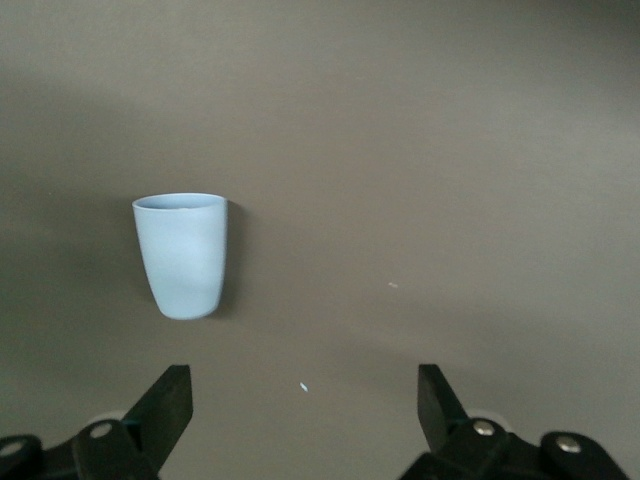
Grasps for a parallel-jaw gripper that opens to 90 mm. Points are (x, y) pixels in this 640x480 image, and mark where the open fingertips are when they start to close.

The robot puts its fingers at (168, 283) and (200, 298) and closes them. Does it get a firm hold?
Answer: No

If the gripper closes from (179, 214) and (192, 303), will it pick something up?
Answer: No

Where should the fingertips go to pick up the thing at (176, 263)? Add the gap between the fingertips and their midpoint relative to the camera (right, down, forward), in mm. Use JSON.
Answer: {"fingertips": [[141, 261], [231, 258]], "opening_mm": 90, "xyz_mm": [-135, 18, 380]}

